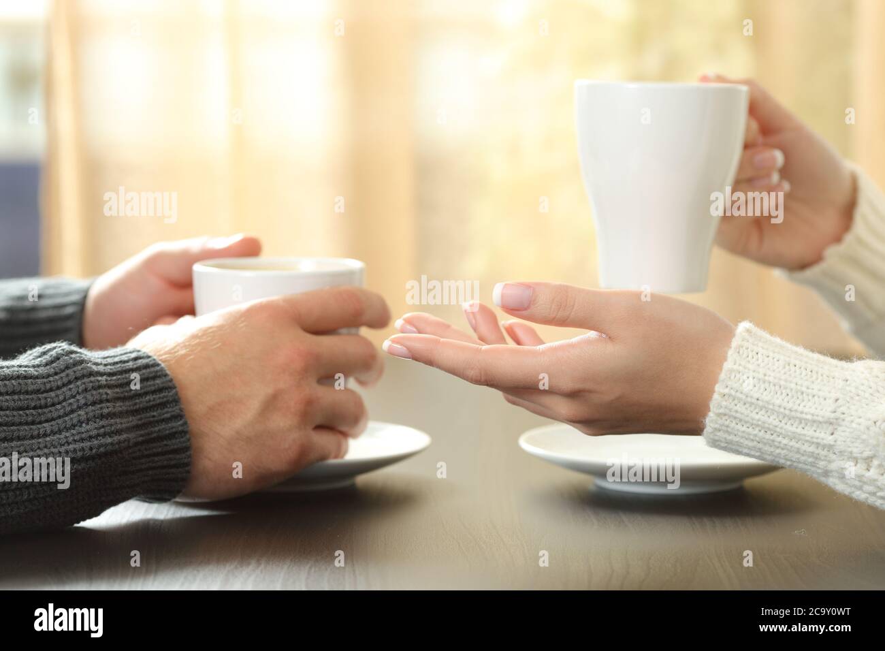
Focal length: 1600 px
the white saucer @ column 642, row 458 span	0.133 m.
the white coffee cup @ column 657, row 176 est. width	0.083 m.
distance from camera to the white saucer @ column 642, row 458	0.850 m.
